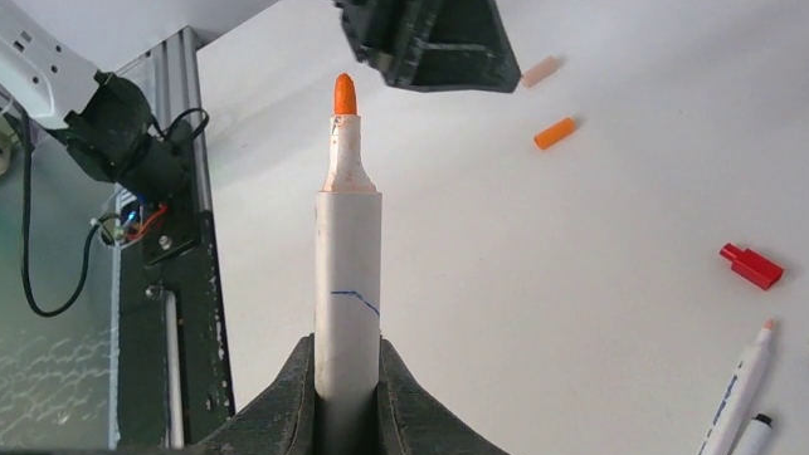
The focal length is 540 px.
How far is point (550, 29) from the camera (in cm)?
49.0
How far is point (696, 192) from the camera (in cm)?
36.9
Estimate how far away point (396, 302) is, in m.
0.431
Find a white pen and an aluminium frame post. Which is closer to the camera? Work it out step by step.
White pen: pixel (347, 240), depth ≈ 9.9 cm
Aluminium frame post: pixel (193, 89), depth ≈ 69.9 cm
Comparison: 9.9 < 69.9
Answer: white pen
